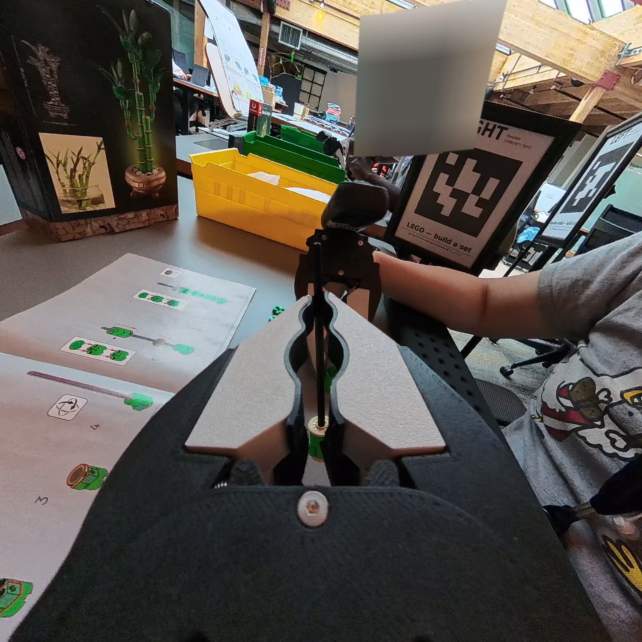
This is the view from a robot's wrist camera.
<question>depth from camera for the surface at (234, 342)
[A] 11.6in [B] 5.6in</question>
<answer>A</answer>
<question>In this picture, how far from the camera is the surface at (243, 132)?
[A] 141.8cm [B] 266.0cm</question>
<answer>A</answer>
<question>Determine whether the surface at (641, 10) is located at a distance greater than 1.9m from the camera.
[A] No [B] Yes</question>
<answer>B</answer>
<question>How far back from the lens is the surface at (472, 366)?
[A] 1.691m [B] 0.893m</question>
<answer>A</answer>
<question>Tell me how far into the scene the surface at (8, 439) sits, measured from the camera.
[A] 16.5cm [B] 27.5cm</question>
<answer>A</answer>
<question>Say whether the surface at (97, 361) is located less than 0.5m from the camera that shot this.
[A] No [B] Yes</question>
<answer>B</answer>
